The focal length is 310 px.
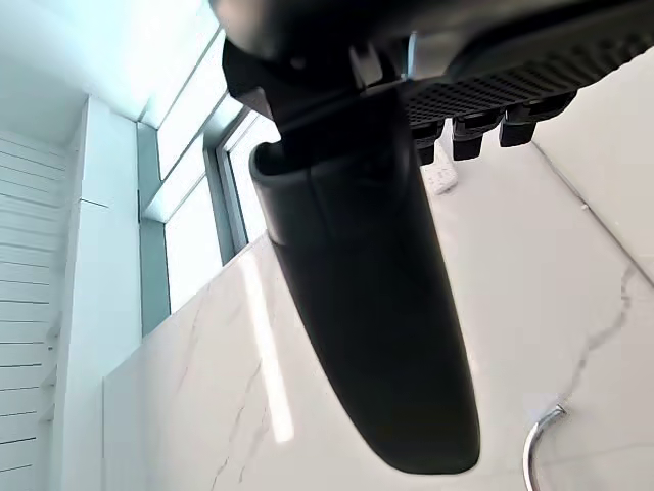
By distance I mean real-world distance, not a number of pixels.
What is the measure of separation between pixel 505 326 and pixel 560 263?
107mm

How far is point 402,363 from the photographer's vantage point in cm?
6.0

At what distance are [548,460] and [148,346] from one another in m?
1.19

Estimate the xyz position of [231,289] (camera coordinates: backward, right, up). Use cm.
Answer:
(-84.7, -28.2, -11.2)

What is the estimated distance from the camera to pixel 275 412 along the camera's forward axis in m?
0.65

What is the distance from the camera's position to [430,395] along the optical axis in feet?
0.21

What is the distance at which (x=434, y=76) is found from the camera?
53 mm

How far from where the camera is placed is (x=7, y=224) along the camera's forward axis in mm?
1623

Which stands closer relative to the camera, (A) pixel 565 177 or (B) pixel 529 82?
(B) pixel 529 82

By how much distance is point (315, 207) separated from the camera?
0.05 meters

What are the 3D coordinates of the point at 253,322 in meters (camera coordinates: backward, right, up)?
(-0.752, -0.195, -0.179)

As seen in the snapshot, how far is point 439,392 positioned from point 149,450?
1202 mm

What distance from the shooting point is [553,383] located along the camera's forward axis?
1.219 ft

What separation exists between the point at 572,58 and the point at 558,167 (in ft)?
1.40

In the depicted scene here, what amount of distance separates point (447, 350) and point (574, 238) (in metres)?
0.44

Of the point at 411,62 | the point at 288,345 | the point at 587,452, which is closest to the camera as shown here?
the point at 411,62

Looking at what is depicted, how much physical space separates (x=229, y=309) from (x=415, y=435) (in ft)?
2.73

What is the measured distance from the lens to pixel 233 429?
0.71m

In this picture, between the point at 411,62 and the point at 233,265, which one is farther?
the point at 233,265

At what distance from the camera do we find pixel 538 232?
417 millimetres

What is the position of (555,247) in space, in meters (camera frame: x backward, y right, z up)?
(-0.401, 0.288, 0.003)

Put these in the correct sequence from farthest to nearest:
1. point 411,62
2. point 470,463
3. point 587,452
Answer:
point 587,452
point 470,463
point 411,62
